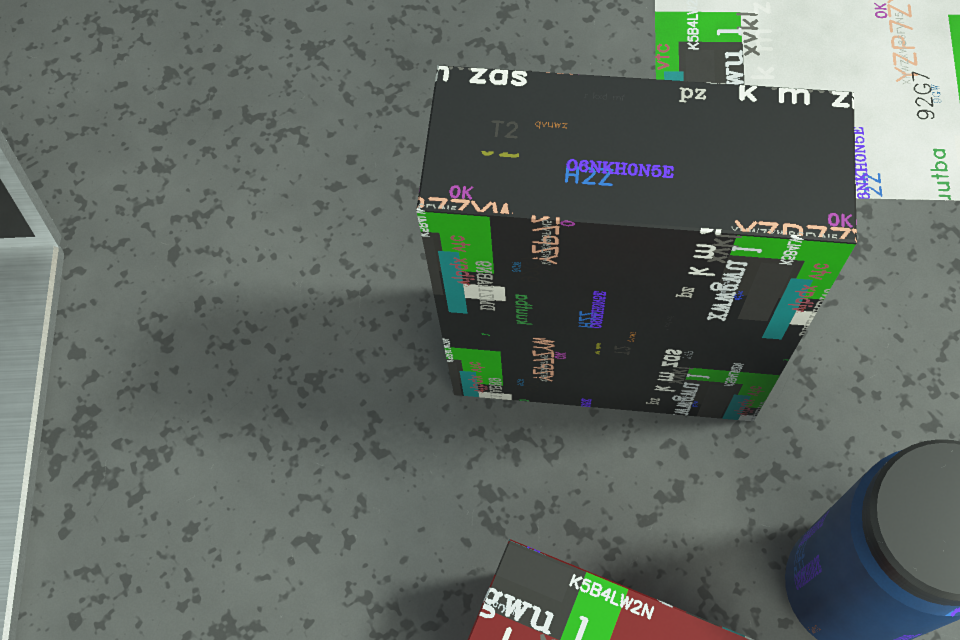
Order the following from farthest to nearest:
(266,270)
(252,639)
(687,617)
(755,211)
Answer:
(266,270) > (252,639) > (687,617) > (755,211)

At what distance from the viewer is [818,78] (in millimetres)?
657

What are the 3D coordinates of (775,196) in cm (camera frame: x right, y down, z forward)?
(10.4, -4.3, 40.0)

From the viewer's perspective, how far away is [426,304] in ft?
2.012

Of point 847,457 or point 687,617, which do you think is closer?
point 687,617

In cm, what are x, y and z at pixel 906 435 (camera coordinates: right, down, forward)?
(21.5, 5.8, 57.3)

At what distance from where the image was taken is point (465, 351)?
531 mm

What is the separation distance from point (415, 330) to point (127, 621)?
8.03 inches

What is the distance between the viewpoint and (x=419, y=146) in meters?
0.652

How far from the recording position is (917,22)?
0.669 metres

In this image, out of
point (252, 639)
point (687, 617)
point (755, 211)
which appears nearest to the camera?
point (755, 211)

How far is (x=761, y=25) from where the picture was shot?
2.207ft

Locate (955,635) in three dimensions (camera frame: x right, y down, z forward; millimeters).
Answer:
(223, 148, 535)

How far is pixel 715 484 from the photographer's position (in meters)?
0.568

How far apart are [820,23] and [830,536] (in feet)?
1.122

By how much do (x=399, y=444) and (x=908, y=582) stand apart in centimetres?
26.5

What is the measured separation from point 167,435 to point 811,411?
33.1cm

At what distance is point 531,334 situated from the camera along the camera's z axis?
50.3 centimetres

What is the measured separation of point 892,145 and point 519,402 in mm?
257

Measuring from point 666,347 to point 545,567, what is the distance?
109 mm

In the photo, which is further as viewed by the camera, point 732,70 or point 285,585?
point 732,70

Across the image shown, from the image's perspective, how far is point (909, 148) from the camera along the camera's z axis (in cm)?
63.6

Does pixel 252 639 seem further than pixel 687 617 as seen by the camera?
Yes
